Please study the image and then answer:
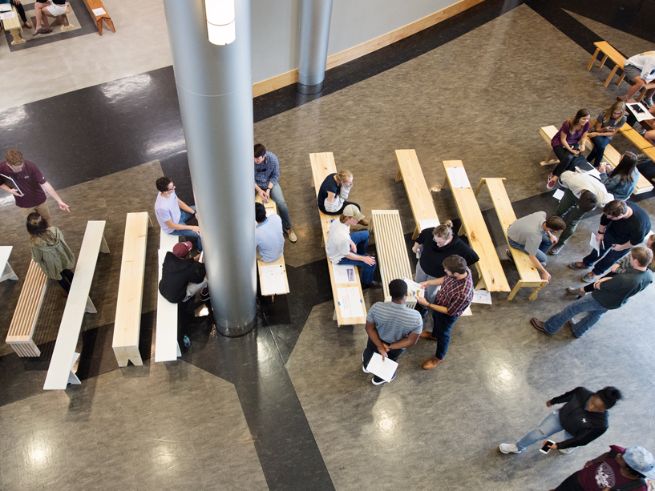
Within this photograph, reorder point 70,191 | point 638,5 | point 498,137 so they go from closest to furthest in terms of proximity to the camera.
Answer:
1. point 70,191
2. point 498,137
3. point 638,5

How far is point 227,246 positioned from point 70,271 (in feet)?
8.15

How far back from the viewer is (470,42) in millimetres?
10215

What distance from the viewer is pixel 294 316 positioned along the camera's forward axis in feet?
18.8

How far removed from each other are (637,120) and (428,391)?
223 inches

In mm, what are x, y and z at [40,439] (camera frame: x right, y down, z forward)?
(-2819, 1905, 4555)

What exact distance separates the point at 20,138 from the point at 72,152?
3.32 feet

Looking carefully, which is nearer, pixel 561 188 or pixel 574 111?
pixel 561 188

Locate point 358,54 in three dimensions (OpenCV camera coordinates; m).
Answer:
(0.58, -3.74, 9.59)

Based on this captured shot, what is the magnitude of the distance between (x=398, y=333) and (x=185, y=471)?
7.78ft

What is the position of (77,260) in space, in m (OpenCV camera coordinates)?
(-3.01, 0.18, 5.58)

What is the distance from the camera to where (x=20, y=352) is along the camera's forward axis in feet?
16.3

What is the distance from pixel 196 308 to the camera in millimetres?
5602

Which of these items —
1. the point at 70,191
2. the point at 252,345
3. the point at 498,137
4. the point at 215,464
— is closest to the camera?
the point at 215,464

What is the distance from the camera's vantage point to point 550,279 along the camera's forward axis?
644cm

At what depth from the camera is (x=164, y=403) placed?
4.90 m

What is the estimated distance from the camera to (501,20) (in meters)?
10.8

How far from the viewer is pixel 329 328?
5663 mm

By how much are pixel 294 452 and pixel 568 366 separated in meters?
3.14

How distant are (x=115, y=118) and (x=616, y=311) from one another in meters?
7.78

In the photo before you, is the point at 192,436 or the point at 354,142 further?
the point at 354,142

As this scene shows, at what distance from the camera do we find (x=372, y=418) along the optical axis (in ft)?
16.6

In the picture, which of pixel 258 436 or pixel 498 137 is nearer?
pixel 258 436
